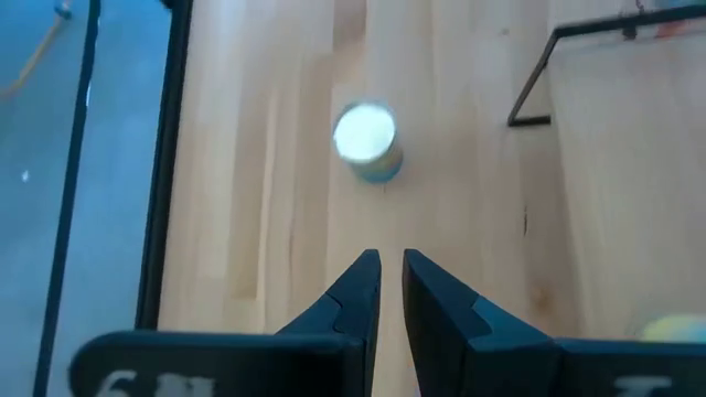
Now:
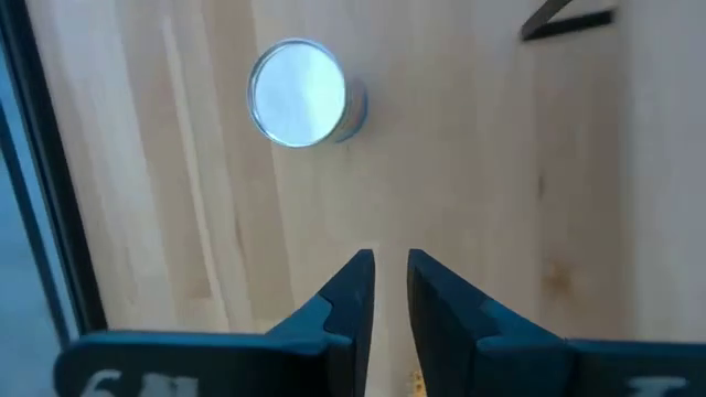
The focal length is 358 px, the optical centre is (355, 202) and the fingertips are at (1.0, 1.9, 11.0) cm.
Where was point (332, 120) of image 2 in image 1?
[384, 149]
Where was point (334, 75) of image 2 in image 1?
[389, 123]
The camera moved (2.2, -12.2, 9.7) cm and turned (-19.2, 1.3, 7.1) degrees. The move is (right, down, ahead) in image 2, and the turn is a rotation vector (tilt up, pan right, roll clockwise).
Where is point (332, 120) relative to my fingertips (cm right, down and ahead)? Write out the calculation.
Same point in image 1: (384, 149)
Lens distortion: small
Corrected for the turn = (384, 149) rotated by (19.2, -1.3, -7.1) degrees = (363, 12)
Shift in y = 12 - 120 = -108 px
Pixels from centre = 12 - 202 = -190 px
Depth = (focal length × move down - pixels from centre × move ahead) / shift = (358 × (-12.2) - (-190) × 9.7) / (-108) = (-4367.6 - (-1843)) / (-108) = -2524.6 / (-108) = 23.4 cm
Right of the camera = (x - centre x) × depth / focal length = (332 - 355) × 23.4 / 358 = -1.5 cm
Down from the camera = (y - centre y) × depth / focal length = (120 - 202) × 23.4 / 358 = -5.4 cm
Offset = (right, down, depth) - fingertips = (-1.5, -5.4, 23.4) - (1.0, 1.9, 11.0) = (-2.5, -7.3, 12.4) cm
Between the fingers? no
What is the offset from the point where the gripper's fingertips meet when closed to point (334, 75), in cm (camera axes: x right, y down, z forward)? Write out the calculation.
Same point in image 1: (389, 123)
Lens distortion: small
Corrected for the turn = (389, 123) rotated by (19.2, -1.3, -7.1) degrees = (365, -22)
Shift in y = -22 - 75 = -97 px
Pixels from centre = -22 - 202 = -224 px
Depth = (focal length × move down - pixels from centre × move ahead) / shift = (358 × (-12.2) - (-224) × 9.7) / (-97) = (-4367.6 - (-2172.8)) / (-97) = -2194.8 / (-97) = 22.6 cm
Right of the camera = (x - centre x) × depth / focal length = (334 - 355) × 22.6 / 358 = -1.3 cm
Down from the camera = (y - centre y) × depth / focal length = (75 - 202) × 22.6 / 358 = -8.0 cm
Offset = (right, down, depth) - fingertips = (-1.3, -8.0, 22.6) - (1.0, 1.9, 11.0) = (-2.3, -9.9, 11.6) cm
Between the fingers? no
